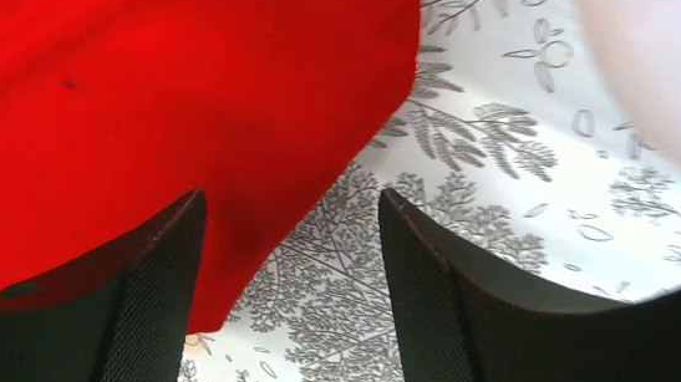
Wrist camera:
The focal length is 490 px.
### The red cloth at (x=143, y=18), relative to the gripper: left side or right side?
left

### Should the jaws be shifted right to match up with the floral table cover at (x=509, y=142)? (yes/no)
yes

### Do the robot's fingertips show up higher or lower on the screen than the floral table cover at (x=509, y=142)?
lower

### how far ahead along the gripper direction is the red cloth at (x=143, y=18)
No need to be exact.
around 4 centimetres

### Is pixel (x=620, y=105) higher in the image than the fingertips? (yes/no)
yes

